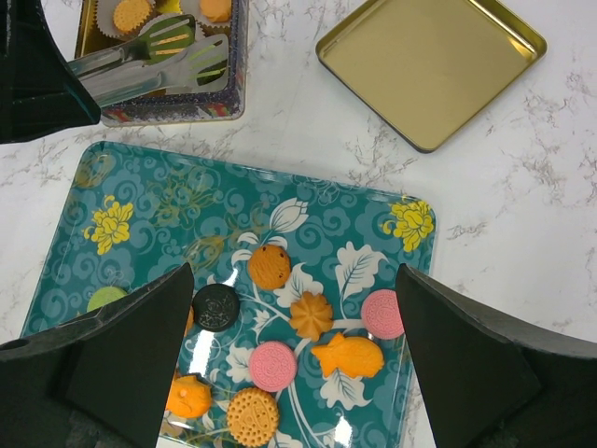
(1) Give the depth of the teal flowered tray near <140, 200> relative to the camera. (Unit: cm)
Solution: 38.9 centimeters.
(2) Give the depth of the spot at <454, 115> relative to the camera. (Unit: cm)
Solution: 37.0 centimeters.
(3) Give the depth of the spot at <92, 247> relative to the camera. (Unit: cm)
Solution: 38.4 centimeters.
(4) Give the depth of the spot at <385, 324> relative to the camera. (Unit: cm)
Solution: 33.0 centimeters.
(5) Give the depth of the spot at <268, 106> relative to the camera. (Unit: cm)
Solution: 39.8 centimeters.
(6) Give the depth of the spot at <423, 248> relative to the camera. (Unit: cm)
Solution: 34.4 centimeters.
